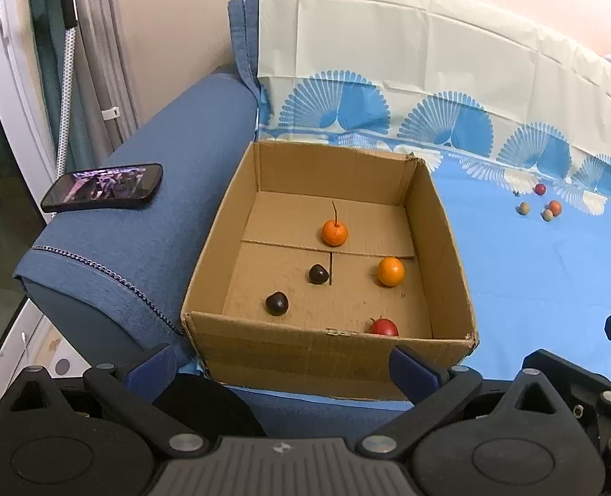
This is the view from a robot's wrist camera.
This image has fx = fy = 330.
what depth is the spot at pixel [328, 405] at
Use centimetres. Number only. Answer: 35.0
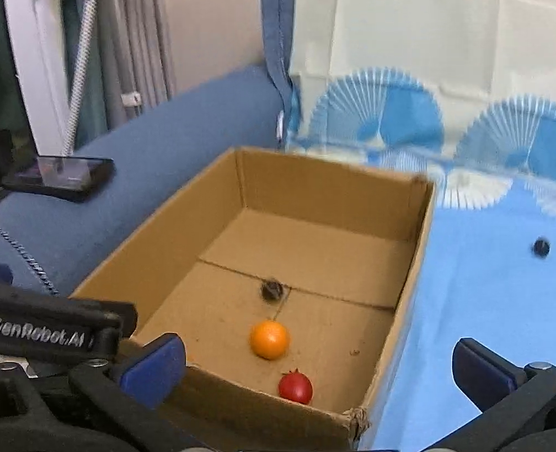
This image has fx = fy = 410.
what depth is the spot at pixel [449, 130] at
Use centimetres. Number only. Answer: 71.7
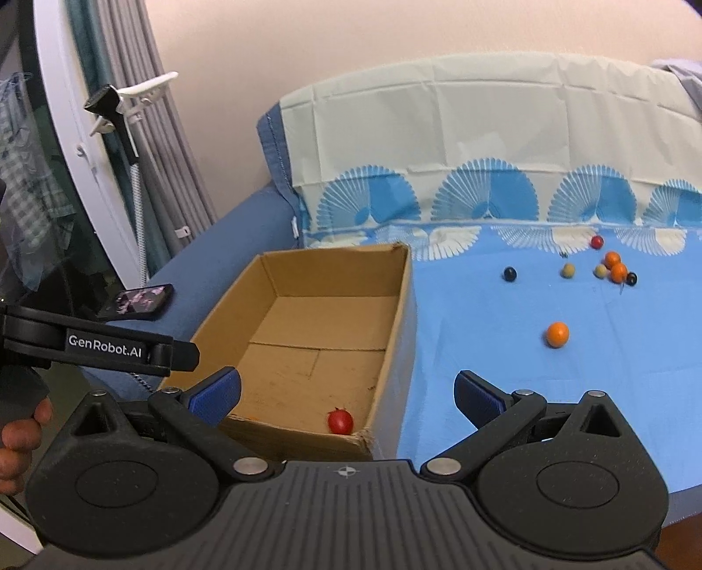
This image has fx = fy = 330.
what depth is the spot at pixel [166, 62] at
Use centimetres. Number only. Answer: 84.7
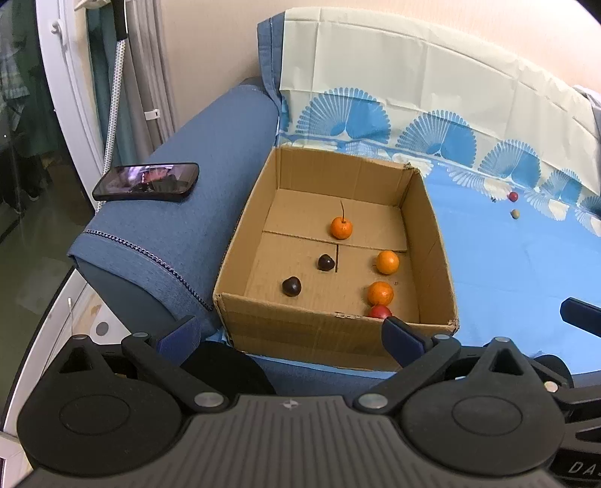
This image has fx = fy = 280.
what depth is the spot at pixel [325, 82] at
Use centimetres. Number only. Answer: 66.3
